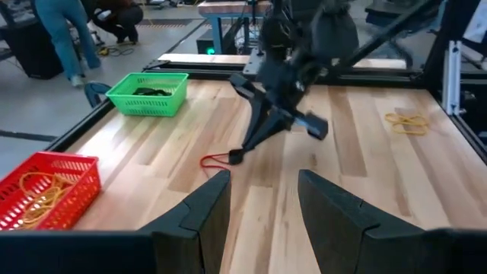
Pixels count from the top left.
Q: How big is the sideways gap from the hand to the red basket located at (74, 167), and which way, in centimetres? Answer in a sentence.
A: The lateral shift required before the jaws line up with the red basket located at (74, 167) is 27.1 centimetres left.
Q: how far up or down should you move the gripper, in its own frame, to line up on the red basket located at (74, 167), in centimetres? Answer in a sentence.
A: The gripper's vertical error to the red basket located at (74, 167), expressed in its own frame, is 11.3 centimetres down.
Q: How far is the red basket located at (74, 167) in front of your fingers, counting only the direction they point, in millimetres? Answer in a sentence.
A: To be level with the red basket located at (74, 167), the gripper must still advance 238 millimetres.
